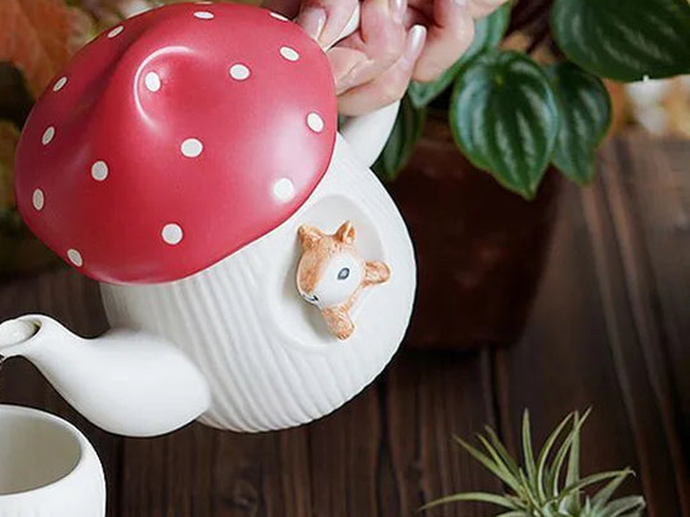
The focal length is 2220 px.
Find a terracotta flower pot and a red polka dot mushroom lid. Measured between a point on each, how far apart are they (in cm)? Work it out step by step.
Terracotta flower pot: at (472, 247), depth ≈ 112.0 cm
Red polka dot mushroom lid: at (175, 140), depth ≈ 77.8 cm
Gap across the image ≈ 14.4 cm
Depth gap = 112.0 - 77.8 = 34.2 cm
Distance = sqrt(gap across the image^2 + depth gap^2) = sqrt(14.4^2 + 34.2^2) = 37.1 cm
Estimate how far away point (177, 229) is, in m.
0.785
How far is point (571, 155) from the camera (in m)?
1.053
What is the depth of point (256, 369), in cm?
83.7
